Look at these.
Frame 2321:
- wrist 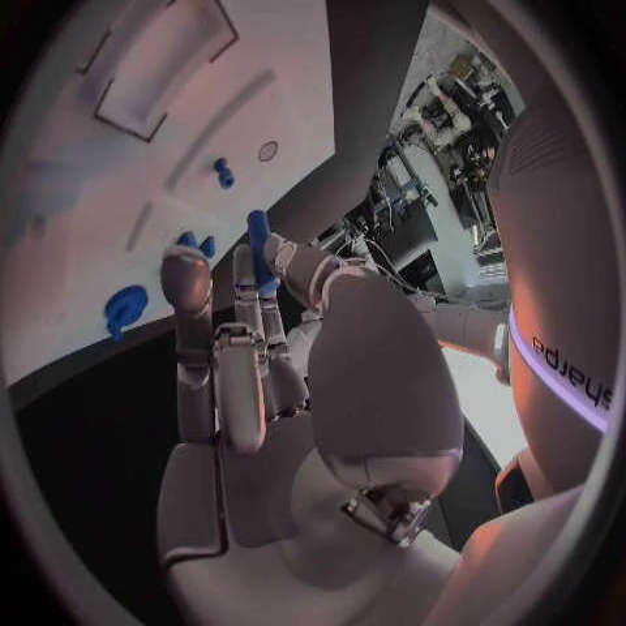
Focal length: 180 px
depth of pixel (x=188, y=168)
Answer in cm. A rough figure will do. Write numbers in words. Ten centimetres.
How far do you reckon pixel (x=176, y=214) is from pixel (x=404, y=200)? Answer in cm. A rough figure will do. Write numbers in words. One hundred fifty-seven centimetres.
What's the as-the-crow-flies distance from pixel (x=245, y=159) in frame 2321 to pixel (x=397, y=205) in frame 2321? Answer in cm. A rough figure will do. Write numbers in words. One hundred forty-eight centimetres.
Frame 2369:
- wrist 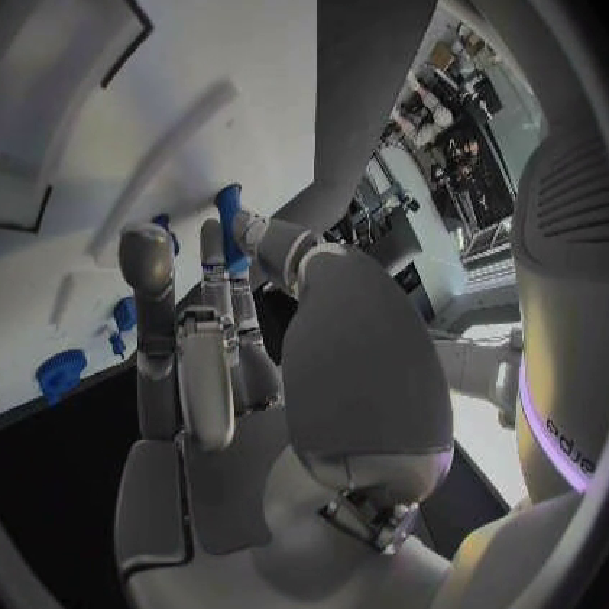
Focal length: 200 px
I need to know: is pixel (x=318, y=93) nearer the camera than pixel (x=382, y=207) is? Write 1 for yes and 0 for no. 1
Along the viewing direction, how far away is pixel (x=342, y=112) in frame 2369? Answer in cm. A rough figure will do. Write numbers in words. Fourteen centimetres.
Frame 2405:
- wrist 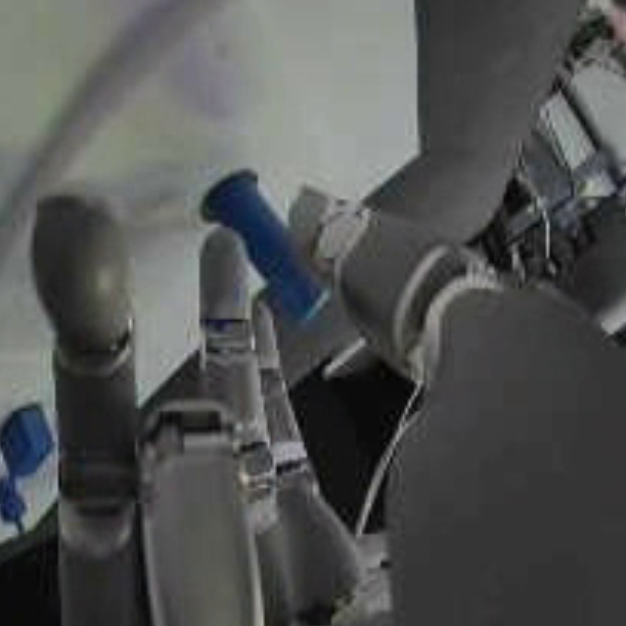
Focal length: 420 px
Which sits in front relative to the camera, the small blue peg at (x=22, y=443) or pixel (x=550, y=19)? The small blue peg at (x=22, y=443).
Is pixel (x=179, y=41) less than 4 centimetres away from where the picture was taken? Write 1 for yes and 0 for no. 0
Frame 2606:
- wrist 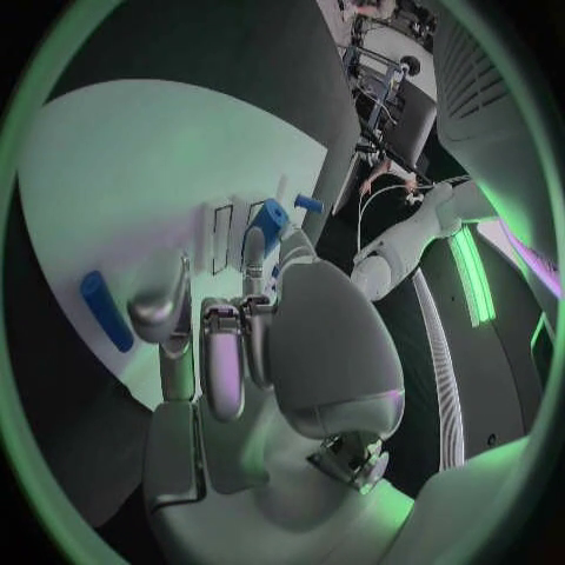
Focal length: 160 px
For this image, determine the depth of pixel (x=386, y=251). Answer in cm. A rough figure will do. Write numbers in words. Thirty-two centimetres.
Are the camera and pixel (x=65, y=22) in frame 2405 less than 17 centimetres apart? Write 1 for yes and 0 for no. 1
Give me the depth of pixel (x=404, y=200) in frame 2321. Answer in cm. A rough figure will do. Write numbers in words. One hundred twenty-two centimetres.
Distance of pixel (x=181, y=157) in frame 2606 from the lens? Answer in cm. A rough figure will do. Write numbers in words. Eight centimetres.
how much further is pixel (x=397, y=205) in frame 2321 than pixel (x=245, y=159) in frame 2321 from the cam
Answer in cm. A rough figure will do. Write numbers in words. One hundred ten centimetres.
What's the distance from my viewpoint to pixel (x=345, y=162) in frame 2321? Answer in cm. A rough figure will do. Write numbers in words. Twenty-seven centimetres.
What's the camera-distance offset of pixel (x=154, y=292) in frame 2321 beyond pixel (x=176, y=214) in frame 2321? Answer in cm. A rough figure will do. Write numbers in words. Seven centimetres.
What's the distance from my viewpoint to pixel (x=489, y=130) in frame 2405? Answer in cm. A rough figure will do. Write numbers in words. Twenty-eight centimetres.
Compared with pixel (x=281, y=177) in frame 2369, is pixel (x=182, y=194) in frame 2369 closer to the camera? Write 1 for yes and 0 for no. 1
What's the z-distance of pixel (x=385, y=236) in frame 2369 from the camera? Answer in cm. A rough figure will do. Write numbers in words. One hundred thirty-nine centimetres.
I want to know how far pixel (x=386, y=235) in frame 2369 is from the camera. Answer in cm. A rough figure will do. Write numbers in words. One hundred thirty-eight centimetres.
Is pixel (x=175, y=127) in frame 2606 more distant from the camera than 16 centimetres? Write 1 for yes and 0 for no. 0
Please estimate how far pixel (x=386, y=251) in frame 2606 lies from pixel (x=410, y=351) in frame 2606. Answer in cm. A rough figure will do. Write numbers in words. One hundred seventy-four centimetres.
